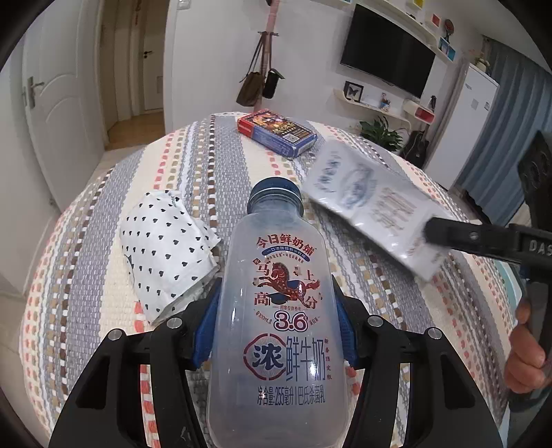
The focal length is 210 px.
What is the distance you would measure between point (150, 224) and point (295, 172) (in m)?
0.156

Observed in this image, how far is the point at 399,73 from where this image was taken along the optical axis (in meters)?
1.328

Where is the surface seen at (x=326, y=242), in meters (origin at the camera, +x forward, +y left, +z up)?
(0.169, -0.041, -0.011)

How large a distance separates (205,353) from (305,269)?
5.5 cm

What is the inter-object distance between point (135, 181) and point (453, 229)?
27.3 cm

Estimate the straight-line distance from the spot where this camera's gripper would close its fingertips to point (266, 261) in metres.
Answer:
0.045

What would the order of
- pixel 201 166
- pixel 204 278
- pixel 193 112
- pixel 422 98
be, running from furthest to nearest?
1. pixel 422 98
2. pixel 193 112
3. pixel 201 166
4. pixel 204 278

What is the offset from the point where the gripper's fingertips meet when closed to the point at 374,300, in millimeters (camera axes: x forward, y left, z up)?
(10, -74, -19)

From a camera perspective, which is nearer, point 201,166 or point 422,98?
point 201,166

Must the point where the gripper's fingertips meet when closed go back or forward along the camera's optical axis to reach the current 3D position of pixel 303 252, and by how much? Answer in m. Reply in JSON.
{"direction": "back", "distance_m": 0.033}

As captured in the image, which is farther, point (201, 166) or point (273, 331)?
point (201, 166)

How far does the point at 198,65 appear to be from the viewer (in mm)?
1113

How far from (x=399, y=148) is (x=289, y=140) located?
198.1cm

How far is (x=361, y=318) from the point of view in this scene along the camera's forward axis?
77mm

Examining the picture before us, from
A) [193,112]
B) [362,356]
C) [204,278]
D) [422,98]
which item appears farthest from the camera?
[422,98]

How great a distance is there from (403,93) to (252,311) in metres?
2.420

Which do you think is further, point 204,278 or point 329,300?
point 204,278

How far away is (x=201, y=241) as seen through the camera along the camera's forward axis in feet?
0.402

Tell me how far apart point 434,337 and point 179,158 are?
257mm

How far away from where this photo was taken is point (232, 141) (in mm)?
246

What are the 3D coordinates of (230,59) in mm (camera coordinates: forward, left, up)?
(1135, 325, 1215)

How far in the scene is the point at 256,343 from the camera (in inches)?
2.66

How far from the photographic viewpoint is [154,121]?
202.1 centimetres

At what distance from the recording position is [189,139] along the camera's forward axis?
23.2 cm

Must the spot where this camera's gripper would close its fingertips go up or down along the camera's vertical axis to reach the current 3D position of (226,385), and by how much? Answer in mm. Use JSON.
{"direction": "down", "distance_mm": 20}

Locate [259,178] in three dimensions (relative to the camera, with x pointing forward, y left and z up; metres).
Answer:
(0.208, 0.017, 0.050)

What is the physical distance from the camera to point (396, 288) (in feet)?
0.492
